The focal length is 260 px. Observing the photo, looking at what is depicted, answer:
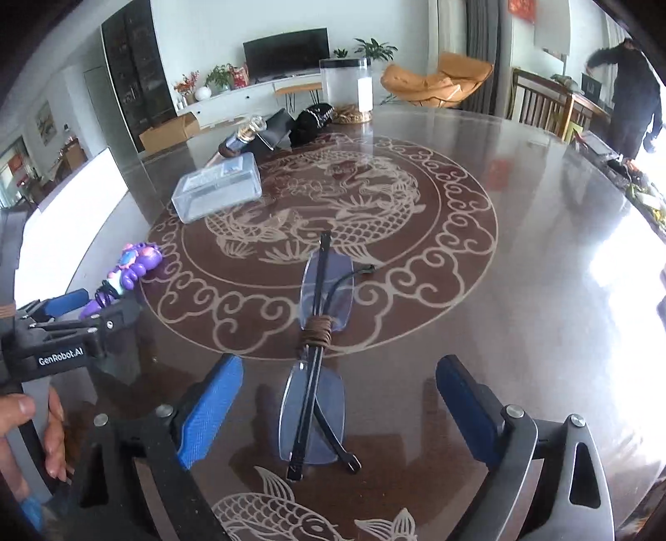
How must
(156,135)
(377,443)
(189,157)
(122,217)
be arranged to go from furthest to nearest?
(156,135)
(189,157)
(122,217)
(377,443)

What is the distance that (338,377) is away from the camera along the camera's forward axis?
0.125 m

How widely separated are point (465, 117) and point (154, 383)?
24.54 inches

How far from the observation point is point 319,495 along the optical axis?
8.8 centimetres

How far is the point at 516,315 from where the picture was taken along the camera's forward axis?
135 millimetres

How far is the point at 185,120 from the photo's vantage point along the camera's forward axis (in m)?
1.933

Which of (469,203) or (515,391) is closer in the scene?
(515,391)

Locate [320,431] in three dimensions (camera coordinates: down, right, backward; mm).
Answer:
(69, -8, -108)

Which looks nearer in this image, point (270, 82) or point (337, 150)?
point (337, 150)

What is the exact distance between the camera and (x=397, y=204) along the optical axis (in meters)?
0.209

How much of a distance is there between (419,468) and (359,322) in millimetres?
86

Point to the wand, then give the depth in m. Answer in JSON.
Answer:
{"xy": [129, 271], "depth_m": 0.164}

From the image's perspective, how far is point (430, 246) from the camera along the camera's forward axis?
0.176m

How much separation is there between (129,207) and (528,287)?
49.1 cm

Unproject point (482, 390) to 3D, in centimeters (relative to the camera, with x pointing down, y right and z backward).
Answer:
(3.7, 5.2, -7.5)

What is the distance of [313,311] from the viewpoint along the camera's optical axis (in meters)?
0.148

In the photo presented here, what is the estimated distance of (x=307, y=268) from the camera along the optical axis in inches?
6.76

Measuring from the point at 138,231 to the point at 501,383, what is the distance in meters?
0.368
